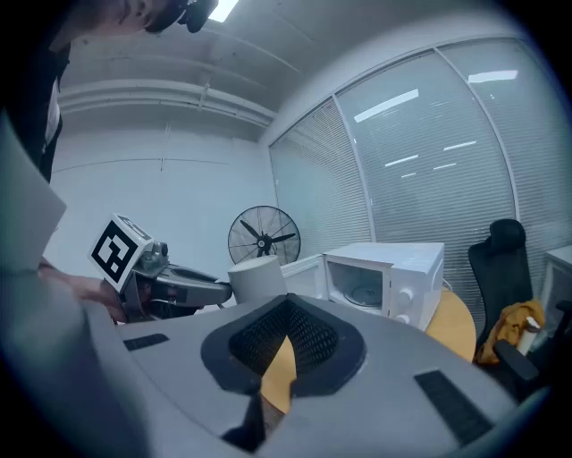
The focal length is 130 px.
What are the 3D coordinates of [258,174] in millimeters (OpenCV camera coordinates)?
(-381, -727, 1744)

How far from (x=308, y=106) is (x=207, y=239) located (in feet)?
5.851

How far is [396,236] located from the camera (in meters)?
0.801

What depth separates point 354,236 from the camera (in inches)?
41.12

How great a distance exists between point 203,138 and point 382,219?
7.073 feet

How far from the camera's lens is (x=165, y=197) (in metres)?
1.115

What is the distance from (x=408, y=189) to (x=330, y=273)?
2.557ft

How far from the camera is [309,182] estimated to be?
1.316 meters

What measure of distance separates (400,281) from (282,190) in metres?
1.514

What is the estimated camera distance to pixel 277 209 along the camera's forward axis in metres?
1.326

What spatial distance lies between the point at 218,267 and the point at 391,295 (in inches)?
58.06

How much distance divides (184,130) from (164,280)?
2093 millimetres

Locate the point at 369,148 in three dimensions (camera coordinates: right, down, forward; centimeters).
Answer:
(63.5, -61.0, 85.6)

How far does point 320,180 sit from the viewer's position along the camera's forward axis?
1224mm

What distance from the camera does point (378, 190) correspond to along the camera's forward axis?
0.863 metres

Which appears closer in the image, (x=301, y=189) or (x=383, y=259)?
(x=383, y=259)

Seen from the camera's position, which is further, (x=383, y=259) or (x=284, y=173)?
(x=284, y=173)

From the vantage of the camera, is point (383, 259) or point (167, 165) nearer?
point (383, 259)

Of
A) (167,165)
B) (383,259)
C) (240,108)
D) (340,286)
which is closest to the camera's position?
(383,259)

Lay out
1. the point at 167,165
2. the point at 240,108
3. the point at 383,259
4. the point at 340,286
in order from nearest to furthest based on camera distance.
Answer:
the point at 383,259, the point at 340,286, the point at 167,165, the point at 240,108

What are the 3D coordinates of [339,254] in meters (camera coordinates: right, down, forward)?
(0.222, 0.111, 0.547)

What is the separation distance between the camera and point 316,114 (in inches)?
44.55

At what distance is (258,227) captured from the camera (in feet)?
4.420
